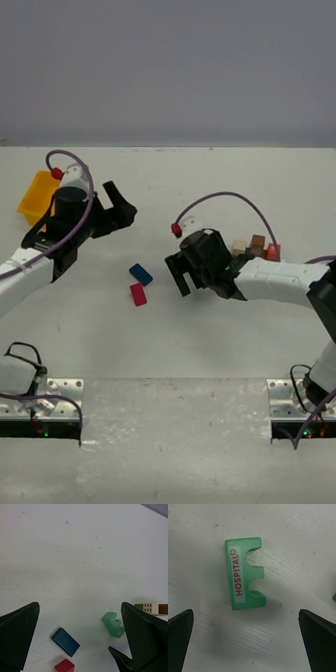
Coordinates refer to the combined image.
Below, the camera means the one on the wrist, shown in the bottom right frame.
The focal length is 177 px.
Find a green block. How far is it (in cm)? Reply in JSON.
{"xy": [244, 573], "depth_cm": 14.4}
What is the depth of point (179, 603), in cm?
16.6
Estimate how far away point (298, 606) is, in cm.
18.1
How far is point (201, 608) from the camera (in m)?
0.169
